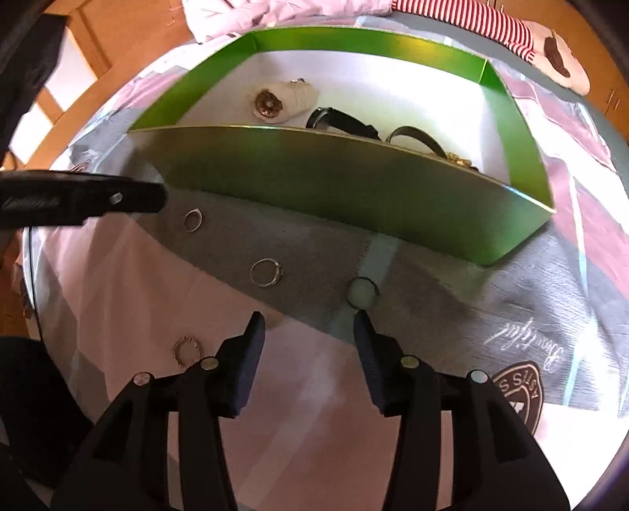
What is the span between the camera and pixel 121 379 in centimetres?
12.8

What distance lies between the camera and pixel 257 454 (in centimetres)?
10.6

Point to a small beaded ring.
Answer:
[186,349]

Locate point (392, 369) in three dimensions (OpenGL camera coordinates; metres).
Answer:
(0.029, -0.040, -0.076)

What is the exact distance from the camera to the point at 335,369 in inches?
4.87

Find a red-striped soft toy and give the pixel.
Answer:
[491, 28]

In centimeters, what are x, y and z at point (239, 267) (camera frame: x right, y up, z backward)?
(-4.6, -0.7, -15.3)

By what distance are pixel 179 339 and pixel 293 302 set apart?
3.26 inches

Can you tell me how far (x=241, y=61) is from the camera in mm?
210

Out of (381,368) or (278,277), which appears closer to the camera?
(381,368)

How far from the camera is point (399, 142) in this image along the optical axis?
7.11 inches

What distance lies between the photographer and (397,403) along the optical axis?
0.208ft

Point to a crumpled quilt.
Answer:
[274, 15]

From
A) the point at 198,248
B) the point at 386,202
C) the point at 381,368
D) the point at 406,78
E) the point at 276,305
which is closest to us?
the point at 381,368

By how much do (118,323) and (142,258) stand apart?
0.059 m

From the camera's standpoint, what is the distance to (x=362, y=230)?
0.492 feet

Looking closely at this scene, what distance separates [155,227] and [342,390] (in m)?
0.190

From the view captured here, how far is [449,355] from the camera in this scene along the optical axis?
117mm

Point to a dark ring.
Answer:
(361, 293)

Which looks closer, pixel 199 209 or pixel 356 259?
pixel 356 259

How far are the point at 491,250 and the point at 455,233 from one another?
0.094ft
